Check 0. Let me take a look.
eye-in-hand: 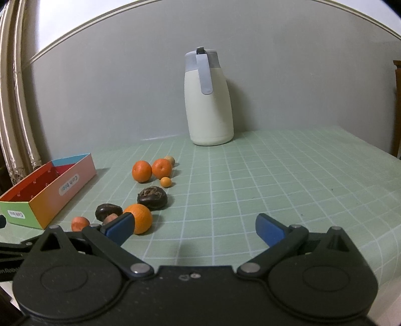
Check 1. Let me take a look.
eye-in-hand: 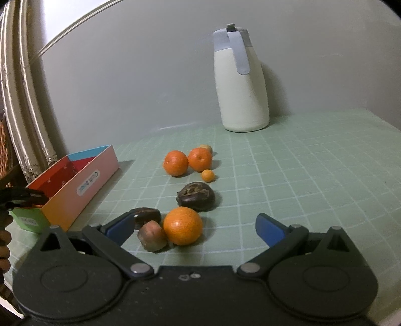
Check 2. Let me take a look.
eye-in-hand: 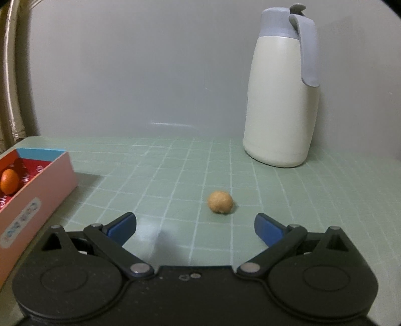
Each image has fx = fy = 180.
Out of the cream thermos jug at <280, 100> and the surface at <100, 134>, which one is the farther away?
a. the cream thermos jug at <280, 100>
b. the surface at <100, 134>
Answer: b
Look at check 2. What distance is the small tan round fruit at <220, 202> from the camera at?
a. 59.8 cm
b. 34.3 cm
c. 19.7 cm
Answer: c
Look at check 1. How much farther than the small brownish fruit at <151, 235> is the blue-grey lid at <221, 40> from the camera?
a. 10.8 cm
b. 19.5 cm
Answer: b
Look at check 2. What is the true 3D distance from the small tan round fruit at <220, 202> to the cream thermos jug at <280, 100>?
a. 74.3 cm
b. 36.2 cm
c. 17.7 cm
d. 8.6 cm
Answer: c
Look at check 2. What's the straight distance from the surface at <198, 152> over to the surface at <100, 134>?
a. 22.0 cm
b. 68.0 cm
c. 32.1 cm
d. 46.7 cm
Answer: c
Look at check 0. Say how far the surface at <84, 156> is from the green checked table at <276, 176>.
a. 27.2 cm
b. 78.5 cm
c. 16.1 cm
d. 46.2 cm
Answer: d
